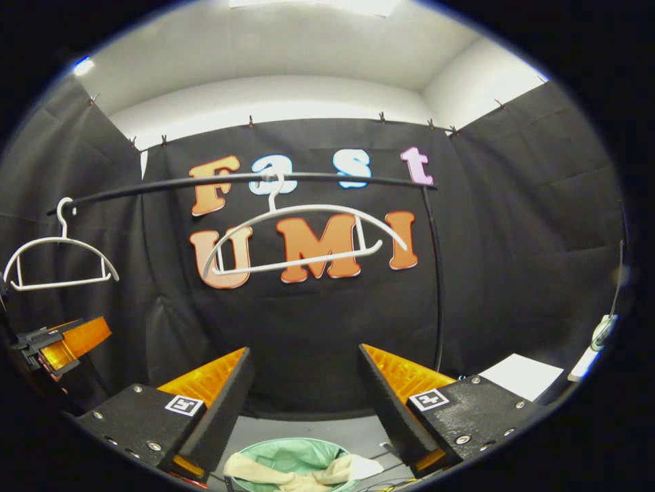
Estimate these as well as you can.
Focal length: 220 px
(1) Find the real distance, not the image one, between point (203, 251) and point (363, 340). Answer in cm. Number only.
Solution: 94.5
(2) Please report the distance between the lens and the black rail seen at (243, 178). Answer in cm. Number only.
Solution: 38.1
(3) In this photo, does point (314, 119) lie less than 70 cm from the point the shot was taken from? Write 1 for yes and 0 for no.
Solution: 0
